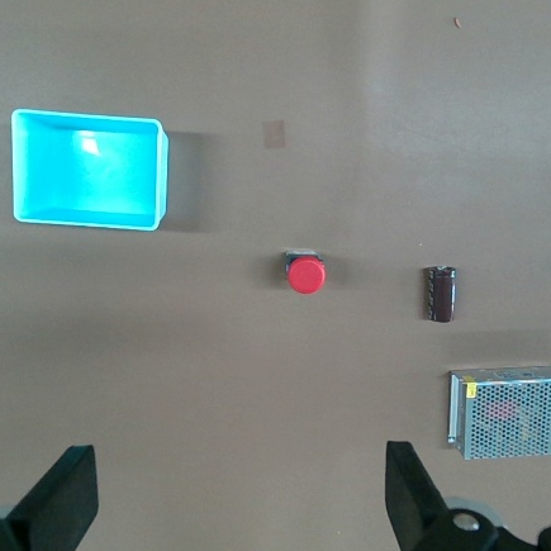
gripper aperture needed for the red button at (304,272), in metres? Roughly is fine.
About 0.04 m
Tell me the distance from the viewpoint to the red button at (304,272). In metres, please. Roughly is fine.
About 0.50 m
